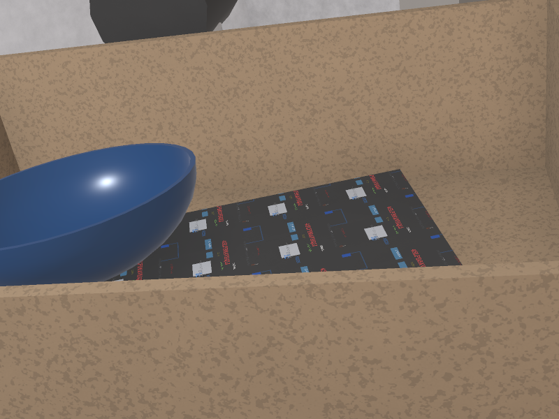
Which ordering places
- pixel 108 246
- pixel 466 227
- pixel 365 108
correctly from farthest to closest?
pixel 365 108, pixel 466 227, pixel 108 246

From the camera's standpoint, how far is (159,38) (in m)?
0.528

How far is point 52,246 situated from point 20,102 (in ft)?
0.763

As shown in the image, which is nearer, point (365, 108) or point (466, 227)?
point (466, 227)

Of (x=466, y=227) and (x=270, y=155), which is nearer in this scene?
(x=466, y=227)

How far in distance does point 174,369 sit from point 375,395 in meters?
0.071

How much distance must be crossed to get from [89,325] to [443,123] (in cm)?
32.6

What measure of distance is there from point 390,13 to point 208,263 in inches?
7.82

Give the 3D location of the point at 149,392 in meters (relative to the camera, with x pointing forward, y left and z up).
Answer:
(0.283, 0.047, -0.067)

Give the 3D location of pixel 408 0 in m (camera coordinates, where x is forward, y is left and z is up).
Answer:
(1.201, -0.200, 0.325)

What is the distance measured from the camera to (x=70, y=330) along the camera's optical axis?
0.896ft

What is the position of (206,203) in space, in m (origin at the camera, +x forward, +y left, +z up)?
(0.561, 0.053, 0.004)

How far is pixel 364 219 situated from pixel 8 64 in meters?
0.282

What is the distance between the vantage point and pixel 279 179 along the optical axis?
22.30 inches

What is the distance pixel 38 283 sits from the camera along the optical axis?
1.266 ft

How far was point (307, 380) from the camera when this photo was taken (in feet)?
0.881

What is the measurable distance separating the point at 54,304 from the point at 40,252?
0.358ft

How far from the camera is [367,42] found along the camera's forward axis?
0.505 metres

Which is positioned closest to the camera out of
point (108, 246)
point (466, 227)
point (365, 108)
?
point (108, 246)

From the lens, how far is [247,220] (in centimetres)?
48.3

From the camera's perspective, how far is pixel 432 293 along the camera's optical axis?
0.243m

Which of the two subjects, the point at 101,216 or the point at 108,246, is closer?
the point at 108,246

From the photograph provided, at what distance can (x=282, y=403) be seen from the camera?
0.276 metres
